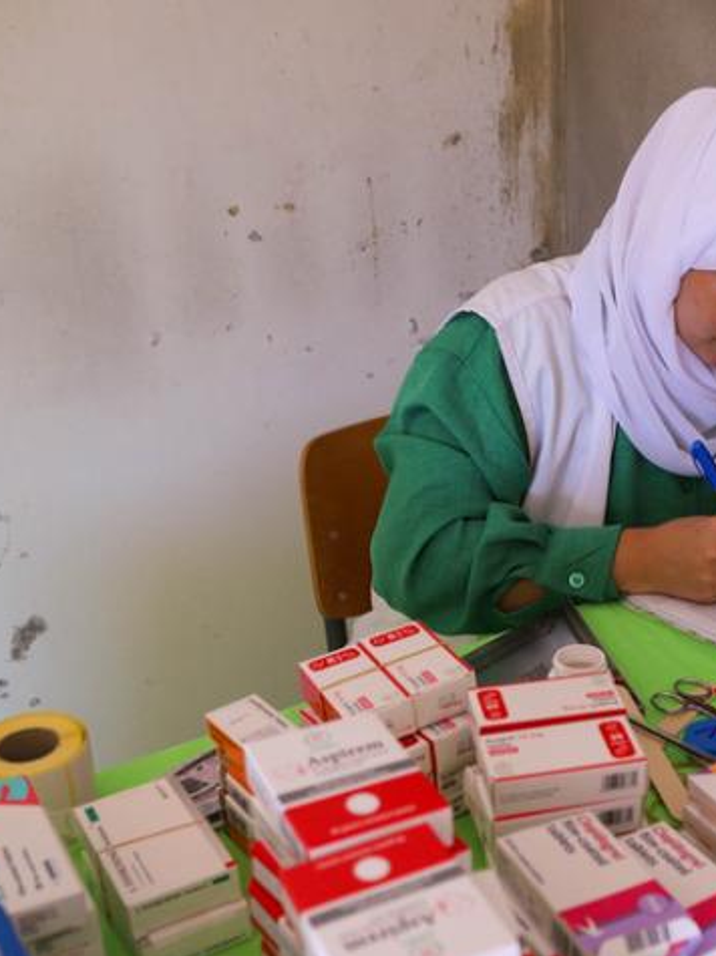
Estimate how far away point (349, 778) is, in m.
0.772
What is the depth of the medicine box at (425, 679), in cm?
99.9
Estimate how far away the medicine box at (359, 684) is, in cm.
97.8
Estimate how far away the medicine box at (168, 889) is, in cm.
85.4
